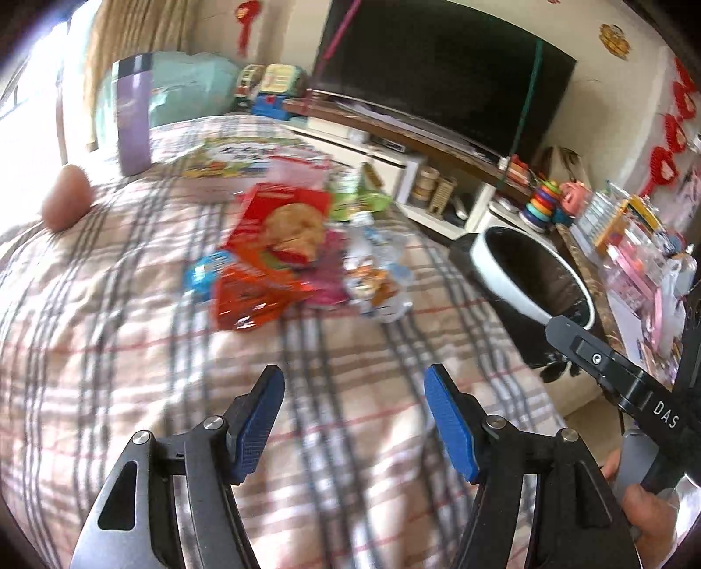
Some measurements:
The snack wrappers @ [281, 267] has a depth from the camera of 16.8 cm.
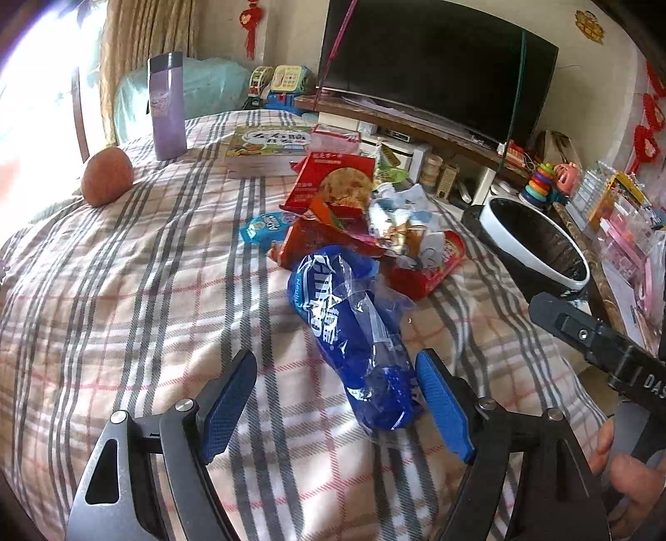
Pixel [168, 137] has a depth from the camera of 30.3 cm.
